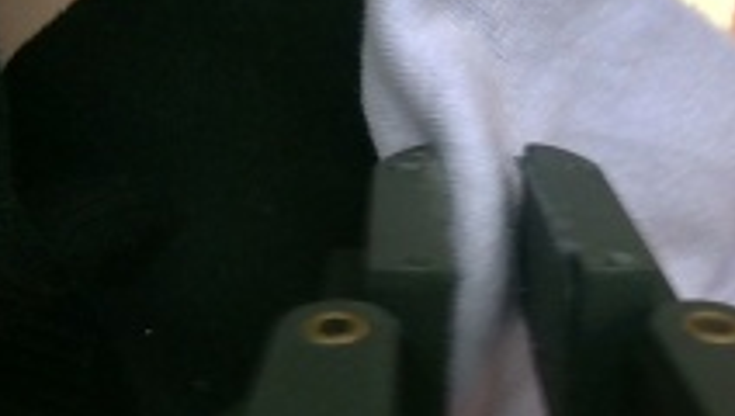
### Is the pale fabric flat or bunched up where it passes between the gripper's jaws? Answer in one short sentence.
The pale fabric is bunched up between the jaws.

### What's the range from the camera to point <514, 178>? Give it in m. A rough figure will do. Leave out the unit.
0.10

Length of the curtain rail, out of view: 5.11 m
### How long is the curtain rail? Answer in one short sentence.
The curtain rail is 5.11 m long.

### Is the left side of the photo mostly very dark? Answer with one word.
Yes

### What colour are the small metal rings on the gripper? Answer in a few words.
Gold or brass

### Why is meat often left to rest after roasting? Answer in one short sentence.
Resting helps the meat keep more of its juices when it is cut.

